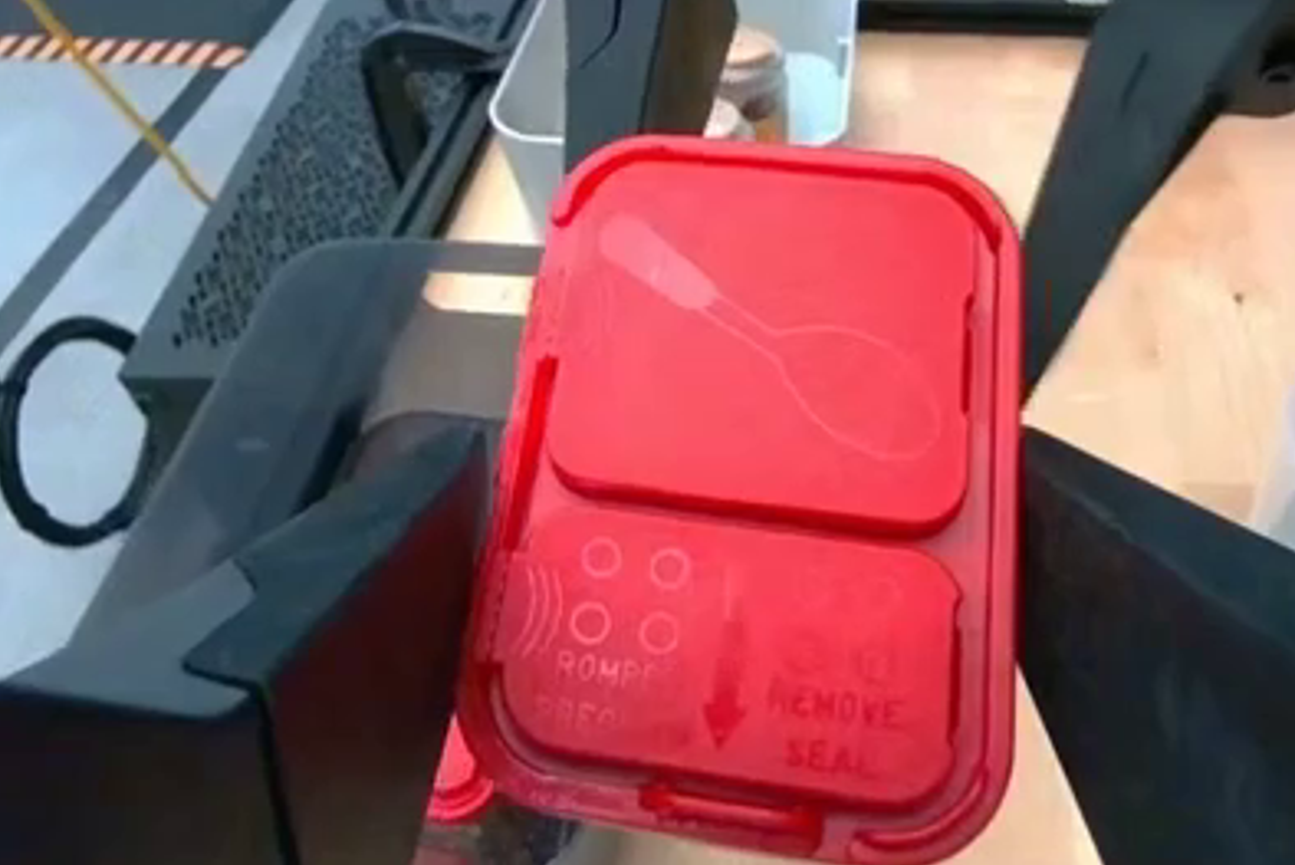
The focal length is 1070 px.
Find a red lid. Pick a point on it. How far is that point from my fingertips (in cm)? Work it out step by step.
Where the fingertips would meet: at (731, 489), depth ≈ 11.0 cm
Red lid: at (737, 659), depth ≈ 8.9 cm
Ahead = object depth - fingertip depth = 8.9 - 11.0 = -2.1 cm
Right of the fingertips ≈ -0.1 cm
Down from the fingertips ≈ 1.1 cm
Straight-line distance = √(ahead² + right² + down²) = √((-2.1)² + (-0.1)² + 1.1²) = 2.4 cm
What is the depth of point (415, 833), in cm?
8.4
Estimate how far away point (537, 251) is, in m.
0.35
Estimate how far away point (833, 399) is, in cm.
9.5
